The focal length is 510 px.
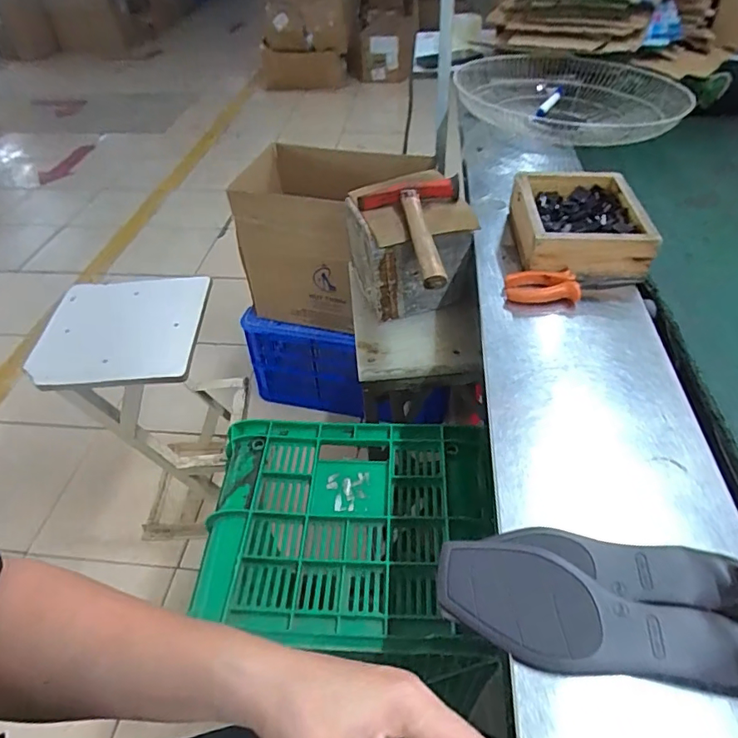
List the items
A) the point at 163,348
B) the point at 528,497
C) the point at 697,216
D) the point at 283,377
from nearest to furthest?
the point at 528,497
the point at 697,216
the point at 163,348
the point at 283,377

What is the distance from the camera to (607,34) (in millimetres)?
1132

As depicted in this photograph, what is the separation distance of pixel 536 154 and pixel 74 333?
37.76 inches

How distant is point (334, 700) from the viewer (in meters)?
0.237

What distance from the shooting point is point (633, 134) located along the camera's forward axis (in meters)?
0.907

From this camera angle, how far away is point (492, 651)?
553mm

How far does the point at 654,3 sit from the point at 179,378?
4.250ft

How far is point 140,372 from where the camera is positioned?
35.67 inches

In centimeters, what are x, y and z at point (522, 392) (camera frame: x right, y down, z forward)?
(15.7, 2.4, 51.8)

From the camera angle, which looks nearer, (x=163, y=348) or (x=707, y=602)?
(x=707, y=602)

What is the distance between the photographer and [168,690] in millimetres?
265

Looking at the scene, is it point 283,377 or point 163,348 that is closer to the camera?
point 163,348

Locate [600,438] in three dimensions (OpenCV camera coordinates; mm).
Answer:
(220, 66, 480)

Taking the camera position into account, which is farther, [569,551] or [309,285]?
[309,285]

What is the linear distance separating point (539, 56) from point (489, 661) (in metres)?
1.215

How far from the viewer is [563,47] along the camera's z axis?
112.9 cm

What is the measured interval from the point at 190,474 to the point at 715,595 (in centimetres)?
102.9

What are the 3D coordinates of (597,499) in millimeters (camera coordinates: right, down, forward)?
(197, 112, 434)

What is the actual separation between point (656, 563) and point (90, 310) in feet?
3.615

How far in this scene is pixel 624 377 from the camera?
53.0 cm

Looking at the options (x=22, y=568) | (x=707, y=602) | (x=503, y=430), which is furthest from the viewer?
(x=503, y=430)

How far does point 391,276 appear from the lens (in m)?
0.732

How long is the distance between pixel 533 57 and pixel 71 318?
1.156 m
